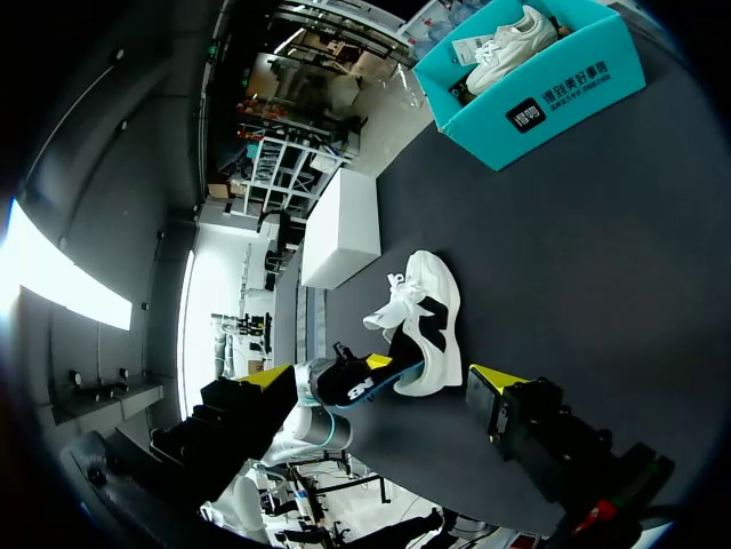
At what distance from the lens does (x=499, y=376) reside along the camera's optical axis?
8.7 cm

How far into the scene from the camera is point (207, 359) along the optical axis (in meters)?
3.410

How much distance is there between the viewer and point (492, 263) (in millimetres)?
389

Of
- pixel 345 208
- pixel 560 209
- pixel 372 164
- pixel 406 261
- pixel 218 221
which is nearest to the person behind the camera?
pixel 560 209

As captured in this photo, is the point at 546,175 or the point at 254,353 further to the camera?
the point at 254,353

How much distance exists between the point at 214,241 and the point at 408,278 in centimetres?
498.3

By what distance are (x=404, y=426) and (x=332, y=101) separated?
17.387 feet

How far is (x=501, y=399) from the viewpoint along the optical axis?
72 millimetres

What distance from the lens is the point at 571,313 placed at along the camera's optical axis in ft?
0.847

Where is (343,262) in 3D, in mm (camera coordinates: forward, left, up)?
(735, 122, 59)

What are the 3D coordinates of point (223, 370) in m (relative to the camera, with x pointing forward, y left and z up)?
(1.317, 1.105, -0.614)

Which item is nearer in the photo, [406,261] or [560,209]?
[560,209]

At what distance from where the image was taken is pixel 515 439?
2.23 inches

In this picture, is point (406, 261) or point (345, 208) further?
point (345, 208)

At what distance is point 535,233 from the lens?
0.321 m

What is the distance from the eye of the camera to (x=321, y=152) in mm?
3069

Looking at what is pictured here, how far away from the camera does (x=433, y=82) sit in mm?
416

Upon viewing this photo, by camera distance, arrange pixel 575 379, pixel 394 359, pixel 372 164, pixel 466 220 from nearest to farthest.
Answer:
pixel 575 379, pixel 394 359, pixel 466 220, pixel 372 164

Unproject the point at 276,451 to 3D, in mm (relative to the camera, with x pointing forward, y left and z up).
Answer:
(441, 261, -419)

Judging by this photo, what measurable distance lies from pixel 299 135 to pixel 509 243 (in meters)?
3.481

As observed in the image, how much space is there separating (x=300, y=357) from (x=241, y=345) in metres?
3.023

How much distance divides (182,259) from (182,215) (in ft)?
3.251

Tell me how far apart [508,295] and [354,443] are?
726 mm
